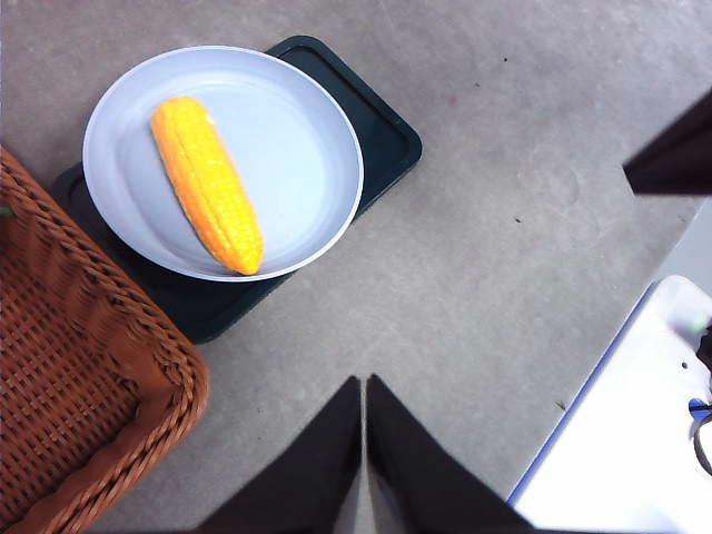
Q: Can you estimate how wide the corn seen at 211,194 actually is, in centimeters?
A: 4.6 centimeters
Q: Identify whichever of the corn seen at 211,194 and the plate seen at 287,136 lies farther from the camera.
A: the plate
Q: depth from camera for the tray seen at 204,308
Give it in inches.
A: 14.4 inches
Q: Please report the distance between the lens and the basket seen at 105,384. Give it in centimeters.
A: 32.6 centimeters
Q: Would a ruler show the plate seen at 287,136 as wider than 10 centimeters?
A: yes
